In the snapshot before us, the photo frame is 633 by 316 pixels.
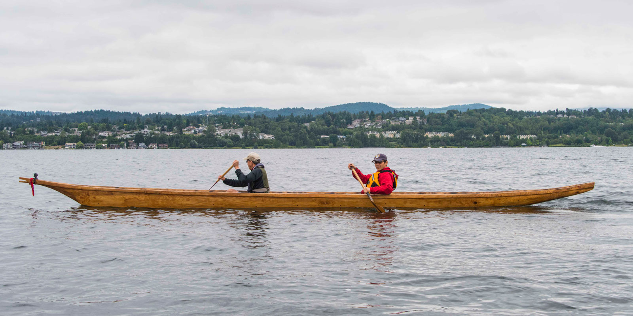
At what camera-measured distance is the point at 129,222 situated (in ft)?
43.5

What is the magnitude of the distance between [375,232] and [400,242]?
1314 millimetres

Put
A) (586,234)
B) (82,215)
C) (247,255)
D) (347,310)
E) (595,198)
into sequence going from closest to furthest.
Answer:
(347,310) < (247,255) < (586,234) < (82,215) < (595,198)

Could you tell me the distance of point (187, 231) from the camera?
1192cm

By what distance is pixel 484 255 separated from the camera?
9281 mm

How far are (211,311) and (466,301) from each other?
3638 mm

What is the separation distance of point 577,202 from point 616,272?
1128 cm

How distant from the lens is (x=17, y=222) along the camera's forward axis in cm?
1389

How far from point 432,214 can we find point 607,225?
4665mm

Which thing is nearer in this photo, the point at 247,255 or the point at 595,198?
the point at 247,255

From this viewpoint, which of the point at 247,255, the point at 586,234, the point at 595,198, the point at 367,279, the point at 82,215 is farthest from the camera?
the point at 595,198

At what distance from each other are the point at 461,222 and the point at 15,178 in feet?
114

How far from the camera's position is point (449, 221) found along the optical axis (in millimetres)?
13422

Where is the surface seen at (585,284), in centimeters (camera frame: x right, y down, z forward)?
(427, 201, 748)

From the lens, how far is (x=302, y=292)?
717 cm

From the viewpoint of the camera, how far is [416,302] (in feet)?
22.2

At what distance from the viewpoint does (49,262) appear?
9.03 meters

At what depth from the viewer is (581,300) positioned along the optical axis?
6809 millimetres

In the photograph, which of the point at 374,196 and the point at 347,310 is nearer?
the point at 347,310

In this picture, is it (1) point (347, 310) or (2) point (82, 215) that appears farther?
(2) point (82, 215)

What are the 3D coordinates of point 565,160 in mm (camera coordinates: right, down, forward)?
(34998, 306, 66250)

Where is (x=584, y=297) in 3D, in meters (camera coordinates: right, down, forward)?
(3.94, 2.05, 6.93)

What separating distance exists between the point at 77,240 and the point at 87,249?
1.17 metres
